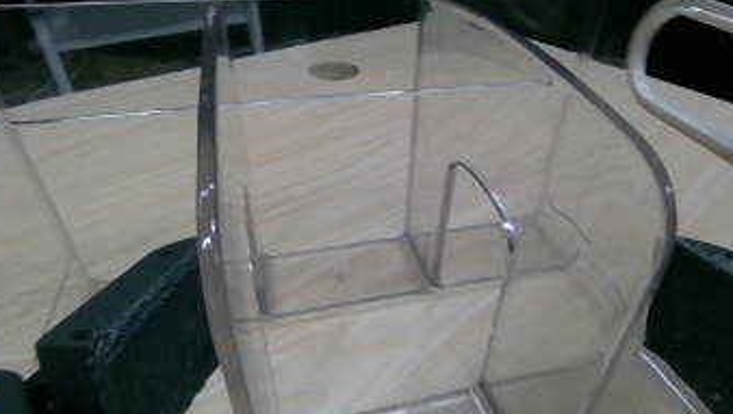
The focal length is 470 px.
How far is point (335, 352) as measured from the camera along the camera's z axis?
200 mm

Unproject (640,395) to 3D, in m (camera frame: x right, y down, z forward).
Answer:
(0.108, 0.074, 0.175)

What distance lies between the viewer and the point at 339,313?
215 millimetres

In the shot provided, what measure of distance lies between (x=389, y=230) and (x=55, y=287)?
0.541ft

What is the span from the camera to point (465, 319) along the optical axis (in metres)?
0.208

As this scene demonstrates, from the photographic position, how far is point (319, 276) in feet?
0.766

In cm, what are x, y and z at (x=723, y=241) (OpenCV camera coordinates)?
(20.5, 2.0, 25.6)

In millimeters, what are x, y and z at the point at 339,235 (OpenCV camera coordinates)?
(-14, 15, 256)

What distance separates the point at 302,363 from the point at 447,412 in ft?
0.205

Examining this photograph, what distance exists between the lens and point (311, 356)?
198 millimetres

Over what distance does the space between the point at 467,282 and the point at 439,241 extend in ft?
0.086

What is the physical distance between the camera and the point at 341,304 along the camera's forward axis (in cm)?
21.9

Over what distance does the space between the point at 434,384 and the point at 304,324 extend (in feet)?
0.210

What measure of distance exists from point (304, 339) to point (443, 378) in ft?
0.203

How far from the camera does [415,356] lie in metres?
0.196

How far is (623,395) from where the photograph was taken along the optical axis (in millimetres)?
176

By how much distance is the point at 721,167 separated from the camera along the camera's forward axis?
32.0 centimetres
